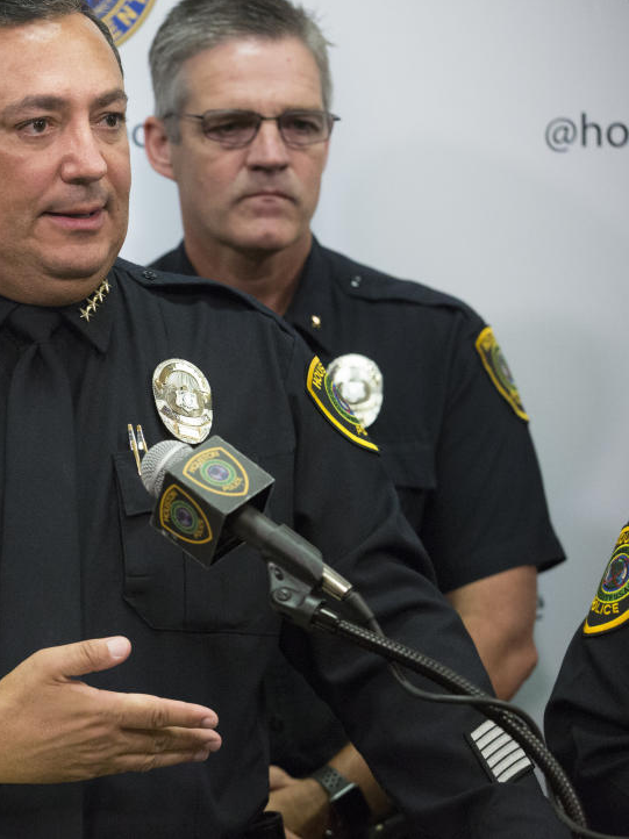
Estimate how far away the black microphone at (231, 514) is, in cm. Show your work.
Edge pixels: (153, 444), (338, 600)
Real span parallel to the image plane ~ 19.7 cm
Apparent span = sqrt((338 - 153)**2 + (600 - 444)**2) = 242 px
Focal length ~ 3630 px
Depth = focal length * real span / apparent span = 3630 * 19.7 / 242 = 295.5 cm
